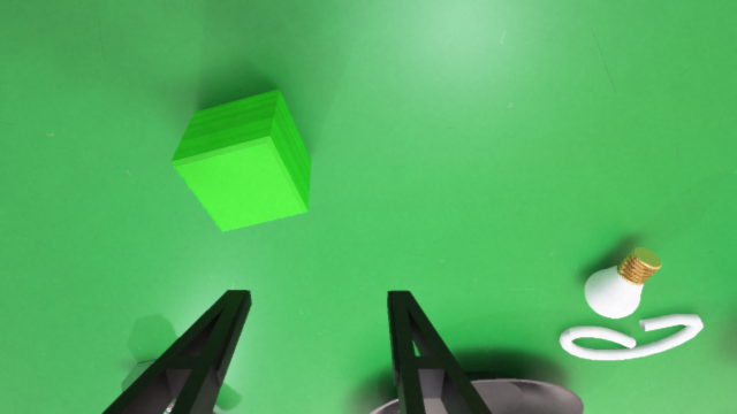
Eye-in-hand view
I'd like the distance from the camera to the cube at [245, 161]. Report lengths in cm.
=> 12 cm.
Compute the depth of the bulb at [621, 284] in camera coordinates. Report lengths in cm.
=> 21 cm.
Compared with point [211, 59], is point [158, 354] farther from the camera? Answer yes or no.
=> Yes.
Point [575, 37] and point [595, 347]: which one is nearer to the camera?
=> Point [575, 37].
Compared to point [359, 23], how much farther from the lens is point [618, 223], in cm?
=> 7 cm.
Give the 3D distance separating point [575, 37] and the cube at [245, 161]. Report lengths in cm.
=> 11 cm.
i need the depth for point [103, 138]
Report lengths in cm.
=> 15 cm.
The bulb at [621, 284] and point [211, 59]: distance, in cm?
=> 21 cm.
